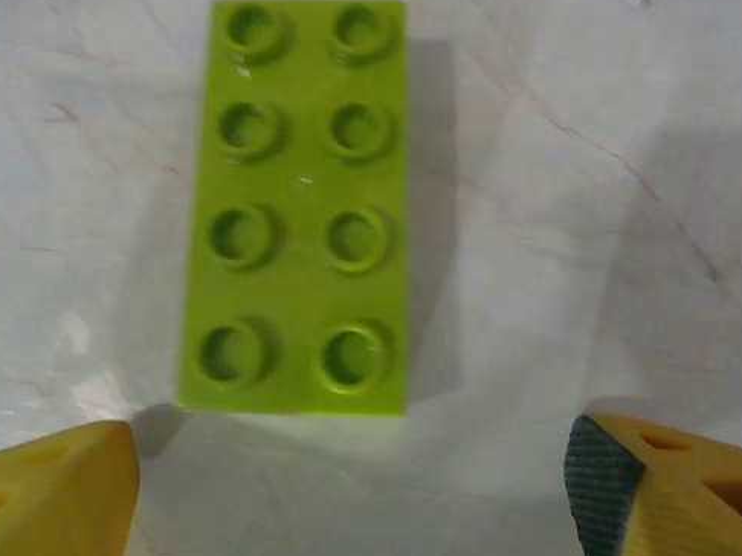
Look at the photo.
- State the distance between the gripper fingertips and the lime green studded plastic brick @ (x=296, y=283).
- 3.0cm
